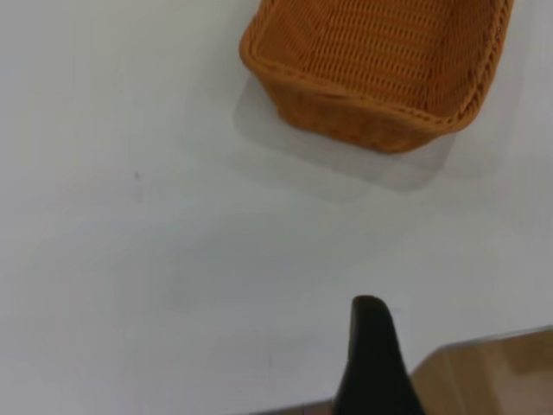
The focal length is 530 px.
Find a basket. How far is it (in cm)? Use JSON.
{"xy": [380, 113], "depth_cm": 40.4}
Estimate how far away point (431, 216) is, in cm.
47.1
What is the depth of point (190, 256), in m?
0.454
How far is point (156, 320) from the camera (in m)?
0.428
